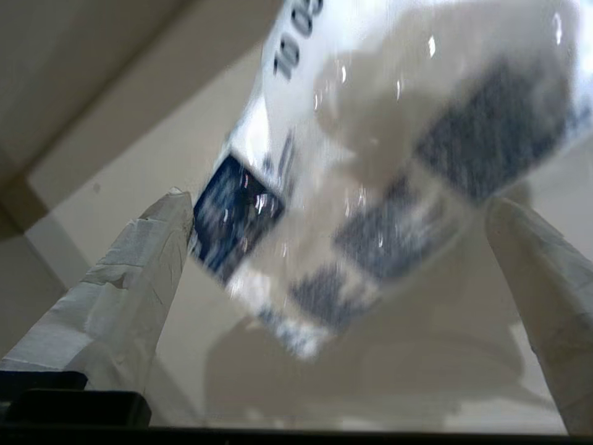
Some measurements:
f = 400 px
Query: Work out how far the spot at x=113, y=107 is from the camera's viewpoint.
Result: It's roughly 23.6 centimeters from the lens.
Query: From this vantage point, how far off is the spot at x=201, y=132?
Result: Looks like 21.8 centimeters.
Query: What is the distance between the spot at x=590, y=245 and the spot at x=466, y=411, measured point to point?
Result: I get 11.7 centimeters.
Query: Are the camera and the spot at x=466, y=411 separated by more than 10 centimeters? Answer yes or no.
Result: Yes
